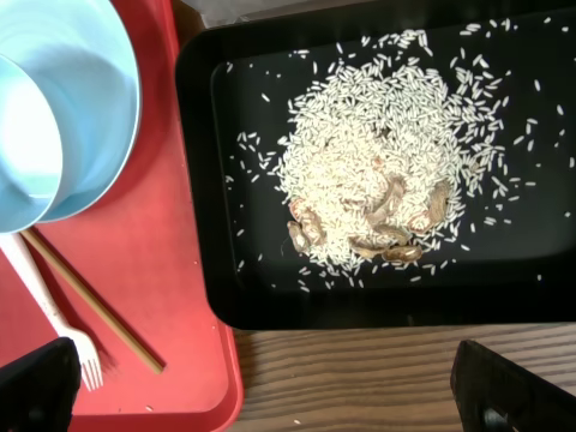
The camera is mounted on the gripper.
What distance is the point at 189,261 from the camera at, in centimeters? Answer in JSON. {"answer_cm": 29.1}
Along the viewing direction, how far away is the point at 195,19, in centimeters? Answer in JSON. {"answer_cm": 24.9}
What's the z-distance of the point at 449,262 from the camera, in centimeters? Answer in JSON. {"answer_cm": 26.9}
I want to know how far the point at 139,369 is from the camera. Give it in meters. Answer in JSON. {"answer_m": 0.316}
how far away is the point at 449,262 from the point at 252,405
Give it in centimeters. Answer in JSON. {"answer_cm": 18.9}
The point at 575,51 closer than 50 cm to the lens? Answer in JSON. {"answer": true}
